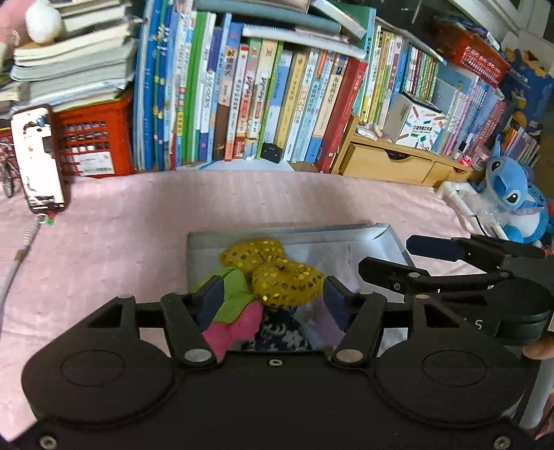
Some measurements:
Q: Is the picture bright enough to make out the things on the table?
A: Yes, the scene is well lit and the things on the table are easy to make out.
Q: Which is closer to the camera if you compare the gold sequinned fabric bow at 273,268 and the point at 469,174?
A: gold sequinned fabric bow at 273,268
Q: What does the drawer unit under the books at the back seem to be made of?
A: It seems to be made of light-coloured wood.
Q: The point at 322,183 — depth, in centimetres? Number only.
A: 47.0
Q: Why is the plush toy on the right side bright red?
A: It isn't red; the plush toy on the right is blue.
